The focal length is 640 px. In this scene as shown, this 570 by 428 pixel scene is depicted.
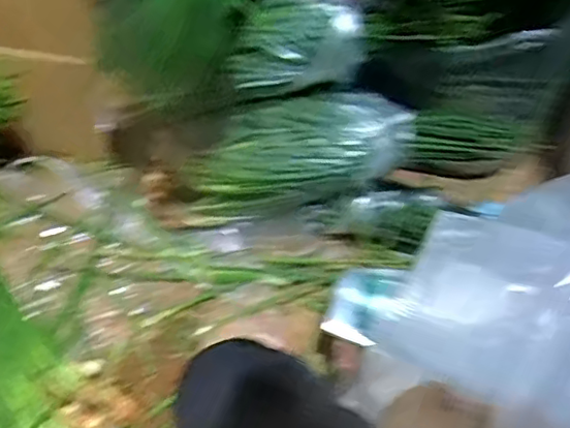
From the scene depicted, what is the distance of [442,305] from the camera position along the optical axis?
571 millimetres

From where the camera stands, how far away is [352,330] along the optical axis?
820mm

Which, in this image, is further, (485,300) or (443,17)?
(443,17)

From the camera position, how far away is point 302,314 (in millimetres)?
976

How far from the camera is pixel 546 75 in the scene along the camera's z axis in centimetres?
93.4

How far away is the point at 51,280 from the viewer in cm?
98.3

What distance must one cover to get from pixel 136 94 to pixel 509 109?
556mm

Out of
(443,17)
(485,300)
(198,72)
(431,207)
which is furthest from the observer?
(431,207)

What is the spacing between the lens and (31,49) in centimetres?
100.2

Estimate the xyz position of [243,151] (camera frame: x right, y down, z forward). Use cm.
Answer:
(-6.2, -9.2, 93.5)

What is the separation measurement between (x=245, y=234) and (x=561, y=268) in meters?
0.54

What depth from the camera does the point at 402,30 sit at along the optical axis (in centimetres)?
81.1

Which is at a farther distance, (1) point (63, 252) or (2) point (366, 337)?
(1) point (63, 252)

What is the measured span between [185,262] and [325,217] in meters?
0.23

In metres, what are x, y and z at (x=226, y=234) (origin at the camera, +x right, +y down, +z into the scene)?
(-0.094, 0.032, 1.022)

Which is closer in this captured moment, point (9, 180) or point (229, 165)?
point (229, 165)

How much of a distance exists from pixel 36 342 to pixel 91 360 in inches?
3.23

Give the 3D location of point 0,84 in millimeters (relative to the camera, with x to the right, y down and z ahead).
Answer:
(-428, -196, 930)

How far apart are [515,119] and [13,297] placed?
82.3cm

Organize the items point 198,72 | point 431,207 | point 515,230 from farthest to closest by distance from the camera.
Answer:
1. point 431,207
2. point 198,72
3. point 515,230

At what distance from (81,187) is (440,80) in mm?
624

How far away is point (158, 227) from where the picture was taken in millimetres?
1021

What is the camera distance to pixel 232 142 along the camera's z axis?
3.107 feet
